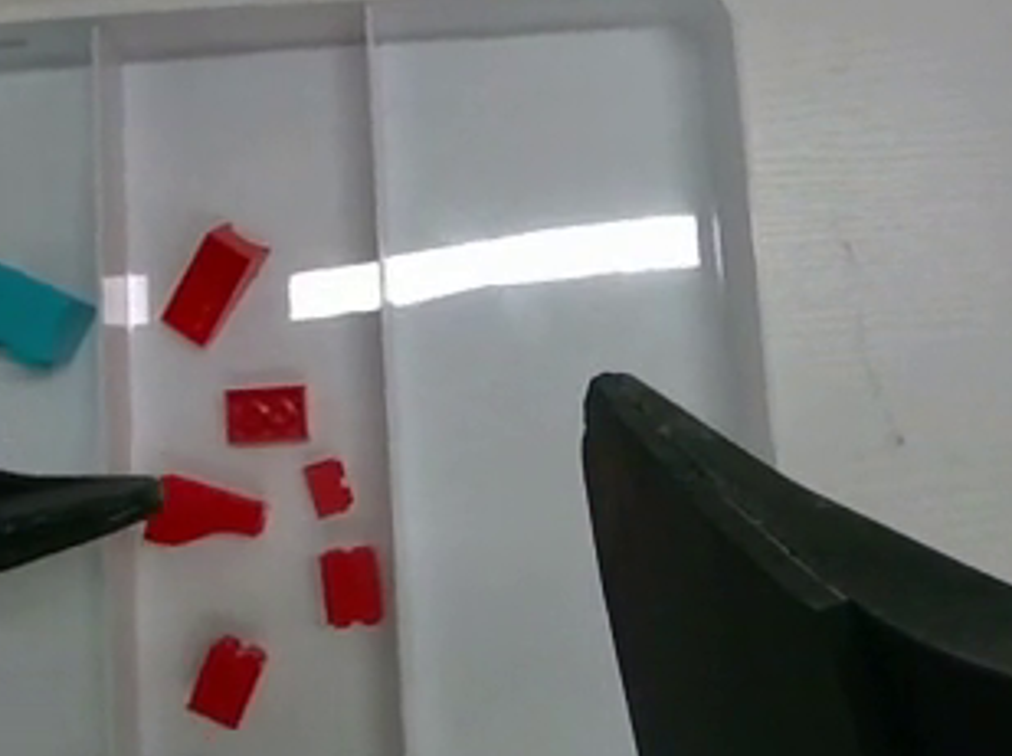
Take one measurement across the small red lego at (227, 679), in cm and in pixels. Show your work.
Real size: about 2.4 cm
Opposite edges: (211, 718), (243, 642)
Size in pixels = sqrt((243 - 211)^2 + (718 - 642)^2) = 82 px
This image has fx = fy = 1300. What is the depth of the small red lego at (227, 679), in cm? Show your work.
Distance = focal length * real size / size in pixels = 1300 * 2.4 / 82 = 38.0 cm
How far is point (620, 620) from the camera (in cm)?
13.4
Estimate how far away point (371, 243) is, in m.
0.393
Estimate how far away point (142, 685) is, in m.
0.379
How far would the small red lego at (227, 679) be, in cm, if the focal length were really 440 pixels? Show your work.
Distance = focal length * real size / size in pixels = 440 * 2.4 / 82 = 12.9 cm
